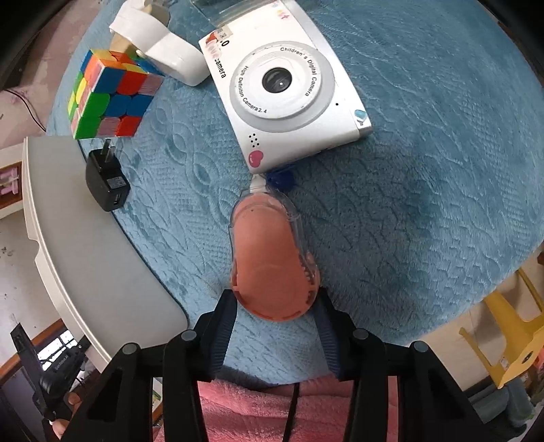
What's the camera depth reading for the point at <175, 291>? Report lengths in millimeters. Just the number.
162
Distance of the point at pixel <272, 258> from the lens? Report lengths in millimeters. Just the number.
99
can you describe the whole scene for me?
a black two-fingered gripper is reaching toward a clear, rounded item with an orange-pink inside, lying on a blue quilted cloth. around it are a white kids' camera, a colorful puzzle cube, a small black gadget and a big white object along the left side. there's also something yellow off to the right and some pink fabric at the bottom.
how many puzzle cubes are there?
just one
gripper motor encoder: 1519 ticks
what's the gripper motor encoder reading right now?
the gripper motor encoder reads 1519 ticks.
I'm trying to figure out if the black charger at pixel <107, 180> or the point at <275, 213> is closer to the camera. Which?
point at <275, 213>
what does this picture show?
it shows a black gripper over a blue textured cloth with a toy-like camera, a puzzle cube and a few other small things on it.
